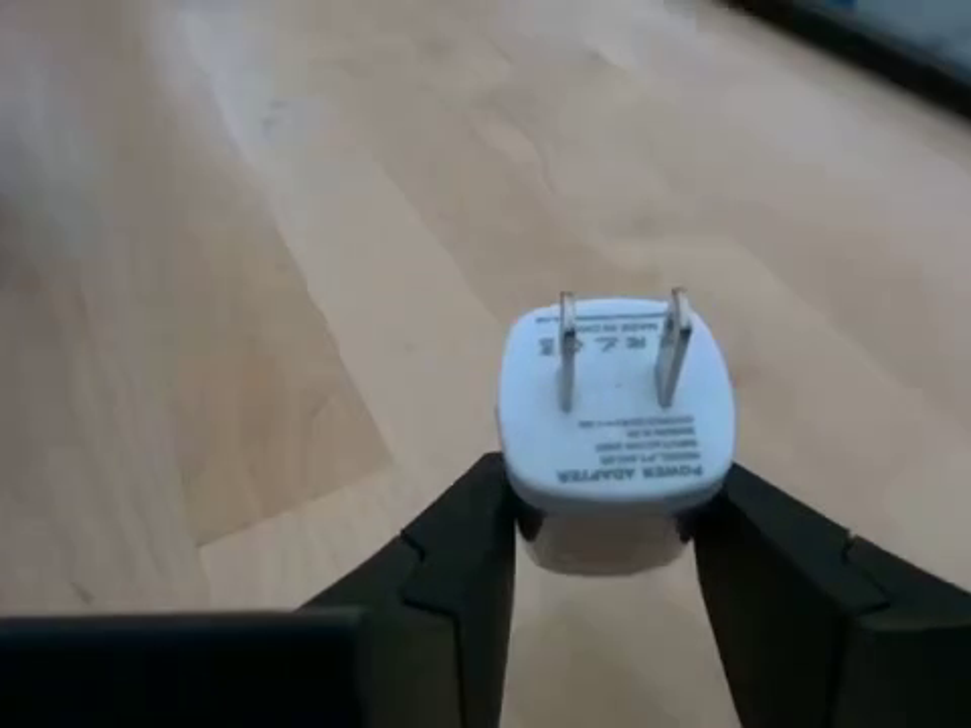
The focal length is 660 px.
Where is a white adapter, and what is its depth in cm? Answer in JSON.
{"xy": [618, 407], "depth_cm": 8.6}
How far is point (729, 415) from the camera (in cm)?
8.6
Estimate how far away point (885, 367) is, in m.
0.20
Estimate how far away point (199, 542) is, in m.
0.15
